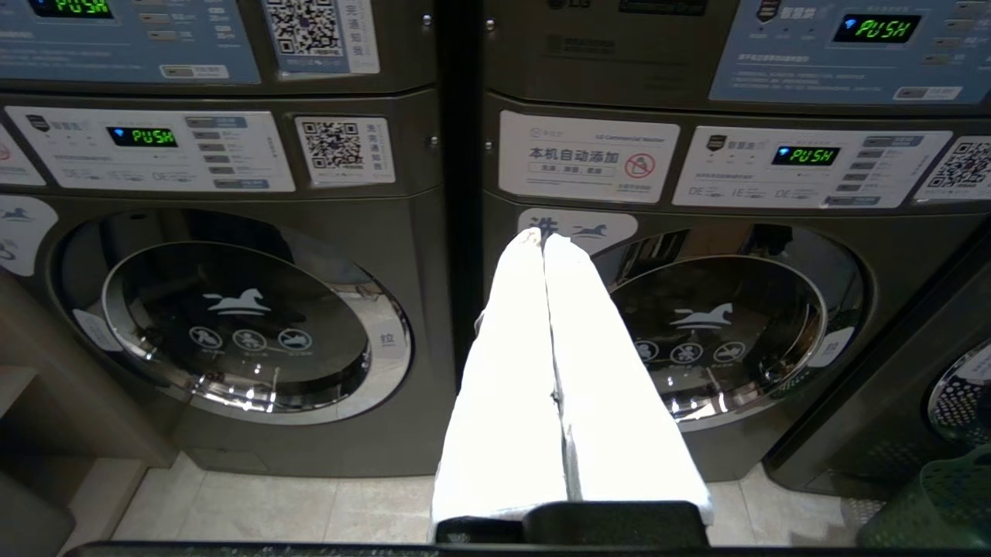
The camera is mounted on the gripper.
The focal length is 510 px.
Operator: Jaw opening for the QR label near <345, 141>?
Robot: 9.7 cm
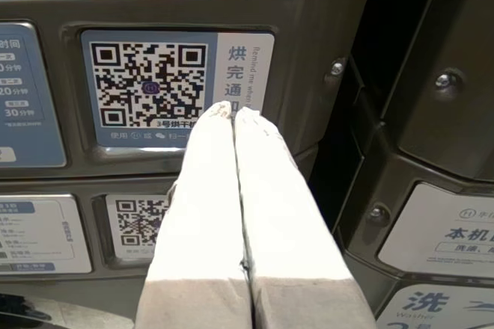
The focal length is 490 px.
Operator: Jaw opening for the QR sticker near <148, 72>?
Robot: 6.0 cm
